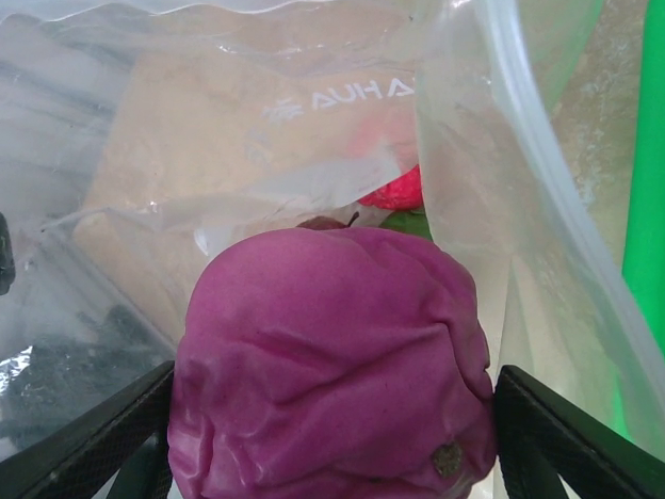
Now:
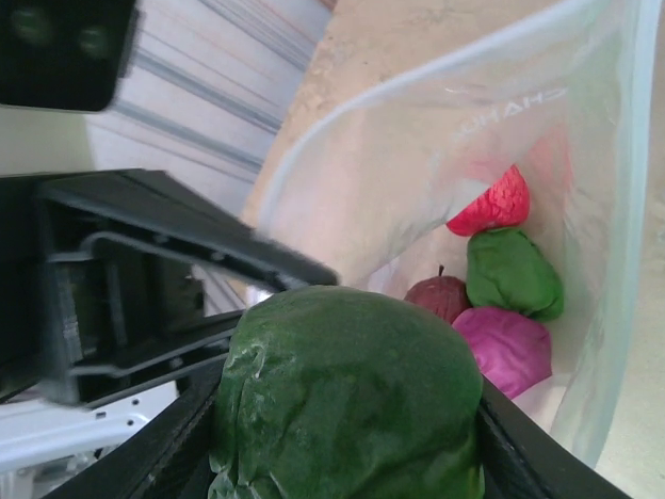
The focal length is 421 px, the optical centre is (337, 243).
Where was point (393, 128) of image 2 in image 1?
[264, 65]
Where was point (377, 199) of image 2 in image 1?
[250, 149]
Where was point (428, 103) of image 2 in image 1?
[301, 35]
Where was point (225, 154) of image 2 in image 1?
[66, 98]
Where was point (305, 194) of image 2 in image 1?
[168, 146]
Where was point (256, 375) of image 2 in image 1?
moved
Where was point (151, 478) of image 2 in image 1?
on the gripper
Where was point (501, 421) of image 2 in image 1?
on the gripper
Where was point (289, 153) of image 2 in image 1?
[146, 96]
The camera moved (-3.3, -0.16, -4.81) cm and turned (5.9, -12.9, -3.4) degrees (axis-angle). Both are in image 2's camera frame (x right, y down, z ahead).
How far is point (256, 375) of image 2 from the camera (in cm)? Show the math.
Match in image 1: it moved, so can't triangulate
Depth ≈ 8.3 cm
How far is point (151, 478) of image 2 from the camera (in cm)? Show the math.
Match in image 1: it moves with the camera, so can't triangulate
Depth ≈ 6.2 cm
